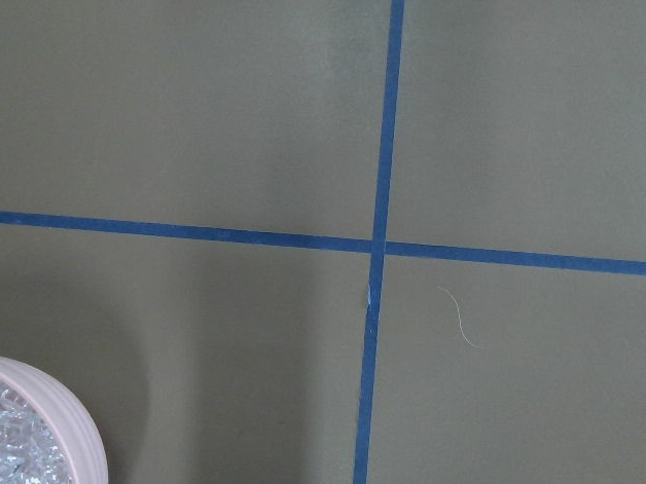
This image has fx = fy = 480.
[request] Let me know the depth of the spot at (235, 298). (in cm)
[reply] about 37.1 cm
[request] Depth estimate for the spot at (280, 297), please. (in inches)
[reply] about 14.5 in
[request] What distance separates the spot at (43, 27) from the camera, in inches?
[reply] about 15.5 in
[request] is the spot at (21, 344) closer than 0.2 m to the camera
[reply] nope
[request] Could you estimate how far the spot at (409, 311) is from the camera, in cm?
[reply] about 36.3 cm
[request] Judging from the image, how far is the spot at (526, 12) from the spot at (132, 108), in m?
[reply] about 0.321 m
